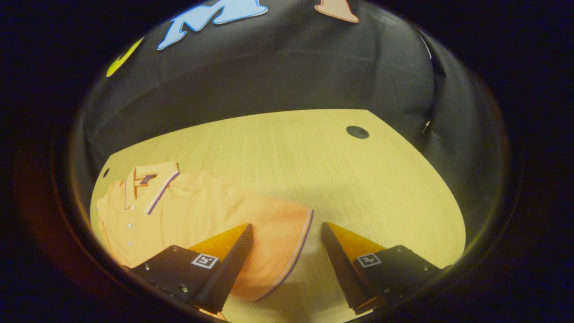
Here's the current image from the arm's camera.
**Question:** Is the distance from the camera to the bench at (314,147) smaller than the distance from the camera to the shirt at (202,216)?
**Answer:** no

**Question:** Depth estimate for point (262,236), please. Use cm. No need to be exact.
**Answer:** Its depth is about 13cm.

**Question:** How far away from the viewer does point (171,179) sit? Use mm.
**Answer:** 179mm, roughly.

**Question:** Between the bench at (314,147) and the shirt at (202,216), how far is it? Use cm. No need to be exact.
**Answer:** 20cm

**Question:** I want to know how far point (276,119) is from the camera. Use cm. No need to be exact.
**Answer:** 31cm.

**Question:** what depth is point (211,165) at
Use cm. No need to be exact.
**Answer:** Maybe 21cm.

